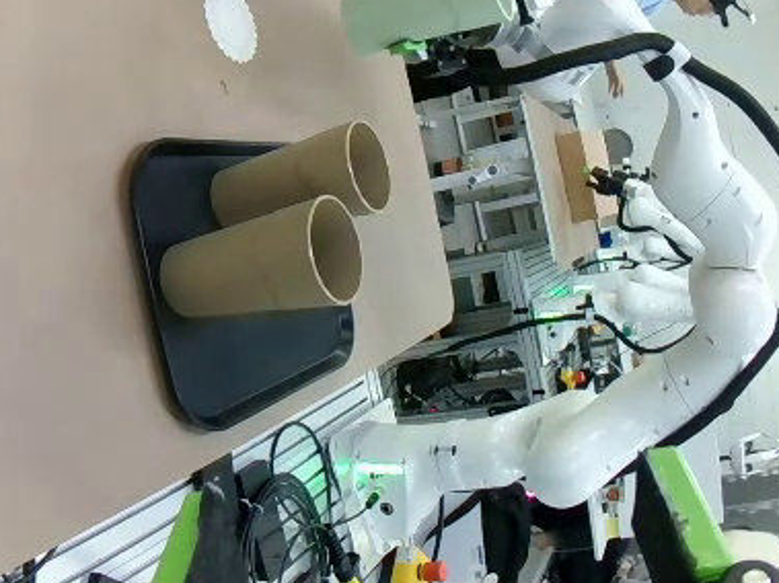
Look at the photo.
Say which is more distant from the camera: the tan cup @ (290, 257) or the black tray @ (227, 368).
The black tray.
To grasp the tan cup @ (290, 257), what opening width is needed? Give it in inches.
~2.9 in.
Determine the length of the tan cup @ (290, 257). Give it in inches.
~6.8 in.
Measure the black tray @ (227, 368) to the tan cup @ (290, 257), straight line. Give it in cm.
~18.1 cm.
